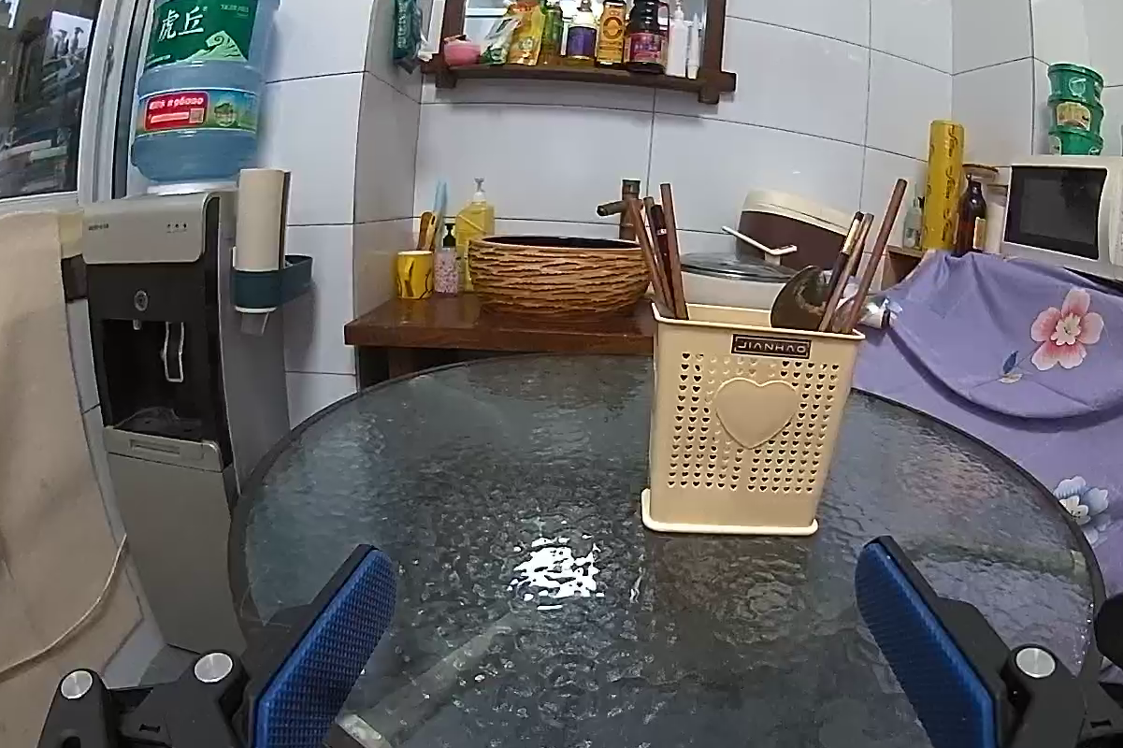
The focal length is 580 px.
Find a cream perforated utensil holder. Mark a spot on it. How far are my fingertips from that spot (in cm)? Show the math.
Where the fingertips would meet: pixel (626, 529), depth ≈ 13.1 cm
Cream perforated utensil holder: pixel (750, 398), depth ≈ 37.1 cm
Forward = object depth - fingertip depth = 37.1 - 13.1 = 24.0 cm
Right of the fingertips ≈ 8.1 cm
Down from the fingertips ≈ -2.2 cm
Straight-line distance = √(forward² + right² + down²) = √(24.0² + 8.1² + (-2.2)²) = 25.4 cm
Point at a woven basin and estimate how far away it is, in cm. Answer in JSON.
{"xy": [542, 276], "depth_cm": 100.5}
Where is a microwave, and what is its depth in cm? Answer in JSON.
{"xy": [1083, 213], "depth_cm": 83.4}
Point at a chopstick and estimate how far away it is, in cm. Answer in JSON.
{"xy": [849, 319], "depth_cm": 38.1}
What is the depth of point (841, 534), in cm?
41.1
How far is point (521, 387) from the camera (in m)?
0.69
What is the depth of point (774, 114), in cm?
134.9
